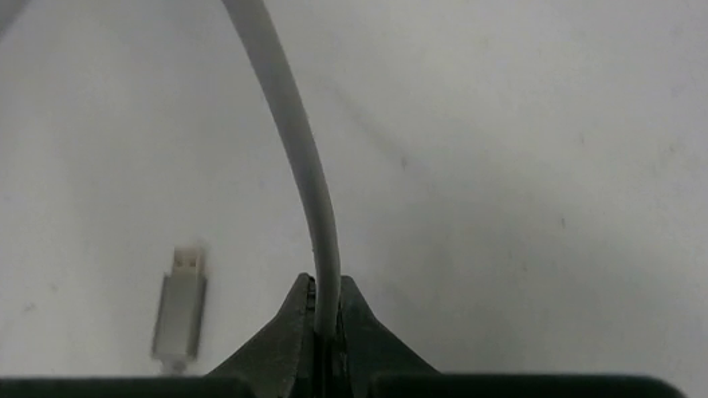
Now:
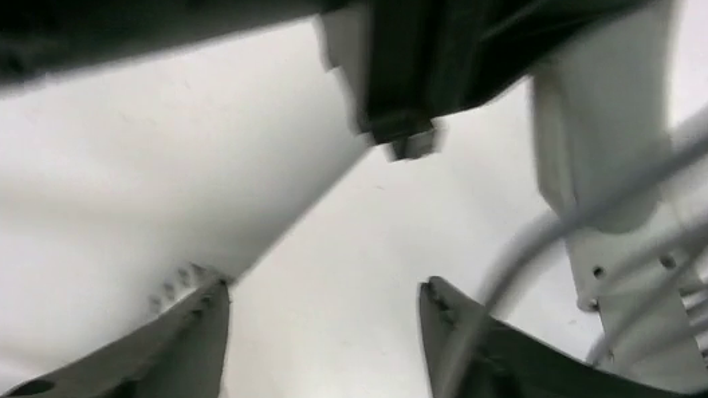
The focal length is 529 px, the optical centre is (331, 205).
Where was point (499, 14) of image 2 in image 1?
out of view
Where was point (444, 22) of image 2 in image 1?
moved
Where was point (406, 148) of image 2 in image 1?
moved
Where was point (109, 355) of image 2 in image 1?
on the gripper
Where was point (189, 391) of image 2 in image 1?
on the gripper
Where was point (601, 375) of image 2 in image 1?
on the gripper
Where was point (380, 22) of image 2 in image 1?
moved
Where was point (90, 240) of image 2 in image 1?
out of view
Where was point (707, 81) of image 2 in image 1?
out of view
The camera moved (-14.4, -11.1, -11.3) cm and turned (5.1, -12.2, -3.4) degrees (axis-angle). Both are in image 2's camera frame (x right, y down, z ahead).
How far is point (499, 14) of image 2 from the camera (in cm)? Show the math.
Same point in image 1: out of view, so can't triangulate
Estimated depth ≈ 10.5 cm
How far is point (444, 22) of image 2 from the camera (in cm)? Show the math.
Same point in image 1: it moved, so can't triangulate
Estimated depth ≈ 9.1 cm
